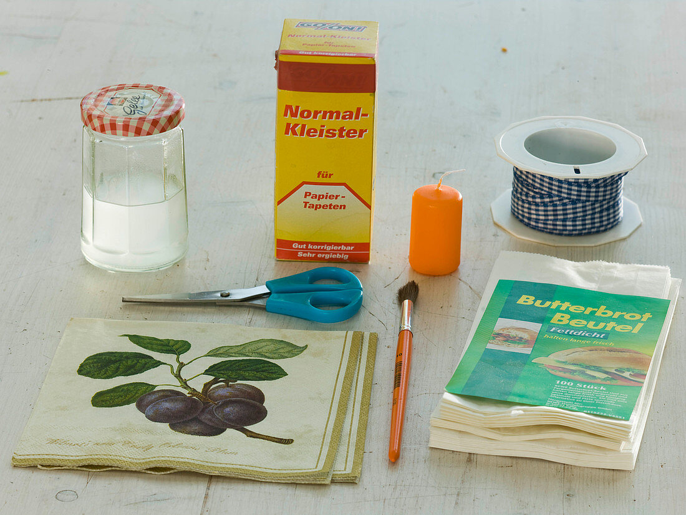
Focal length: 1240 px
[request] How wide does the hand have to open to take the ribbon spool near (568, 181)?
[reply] About 10cm.
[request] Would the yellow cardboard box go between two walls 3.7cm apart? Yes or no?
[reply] No.
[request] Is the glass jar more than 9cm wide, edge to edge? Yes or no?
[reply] No.
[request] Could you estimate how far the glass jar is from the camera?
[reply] Roughly 74cm from the viewpoint.
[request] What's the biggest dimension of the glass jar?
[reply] Best guess, 11cm.
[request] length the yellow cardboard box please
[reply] Roughly 14cm.
